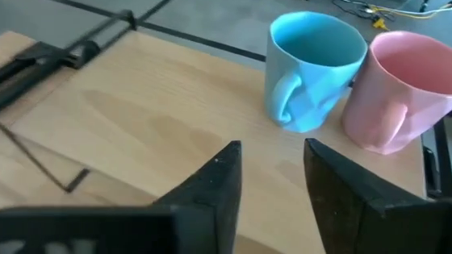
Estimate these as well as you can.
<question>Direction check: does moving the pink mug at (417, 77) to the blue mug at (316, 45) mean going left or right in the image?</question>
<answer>left</answer>
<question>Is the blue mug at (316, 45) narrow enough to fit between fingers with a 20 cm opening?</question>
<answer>Yes</answer>
